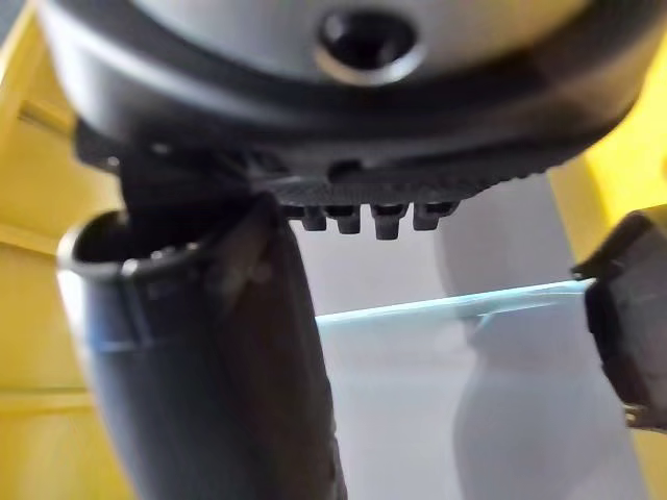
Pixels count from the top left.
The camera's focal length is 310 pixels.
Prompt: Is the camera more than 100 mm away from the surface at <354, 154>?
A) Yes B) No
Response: B)

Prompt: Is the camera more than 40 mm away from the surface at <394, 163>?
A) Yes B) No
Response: A)

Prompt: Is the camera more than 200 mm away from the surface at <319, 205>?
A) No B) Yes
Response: A)

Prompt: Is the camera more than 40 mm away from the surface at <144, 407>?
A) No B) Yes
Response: B)

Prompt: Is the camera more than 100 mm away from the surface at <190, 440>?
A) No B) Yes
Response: A)

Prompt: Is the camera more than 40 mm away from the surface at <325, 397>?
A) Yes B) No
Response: A)

